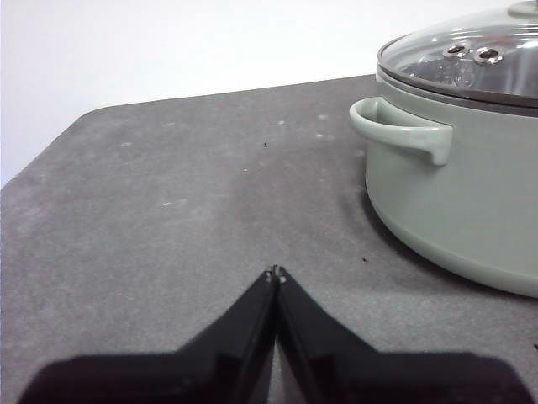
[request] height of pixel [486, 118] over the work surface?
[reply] 12.8 cm
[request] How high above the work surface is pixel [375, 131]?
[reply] 11.7 cm
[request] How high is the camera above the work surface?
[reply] 21.2 cm
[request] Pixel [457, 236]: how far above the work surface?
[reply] 4.9 cm
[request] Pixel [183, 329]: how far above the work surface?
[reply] 0.0 cm
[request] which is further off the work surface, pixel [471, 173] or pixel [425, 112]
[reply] pixel [425, 112]
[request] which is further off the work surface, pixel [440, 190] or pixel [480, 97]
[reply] pixel [480, 97]
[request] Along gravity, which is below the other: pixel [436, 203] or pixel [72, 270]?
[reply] pixel [72, 270]
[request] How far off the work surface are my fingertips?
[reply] 11.8 cm
